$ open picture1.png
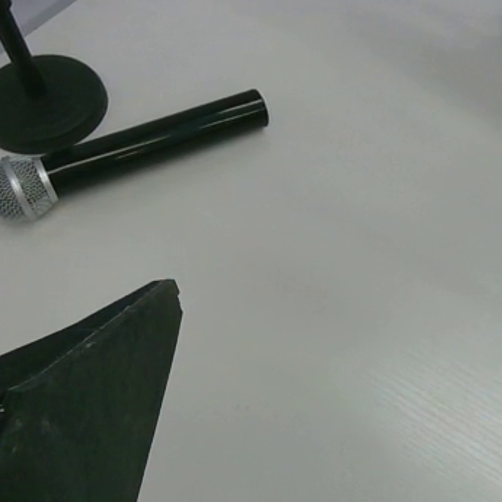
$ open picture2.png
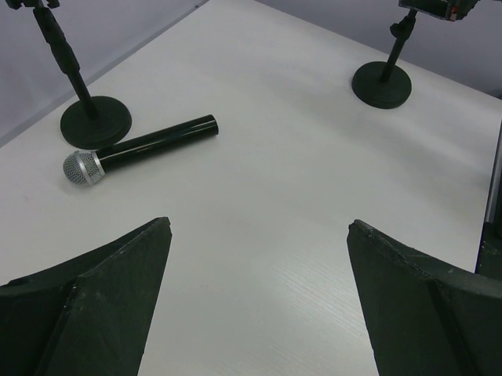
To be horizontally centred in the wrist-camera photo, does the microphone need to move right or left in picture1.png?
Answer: Right.
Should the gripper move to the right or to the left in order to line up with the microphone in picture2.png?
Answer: Left.
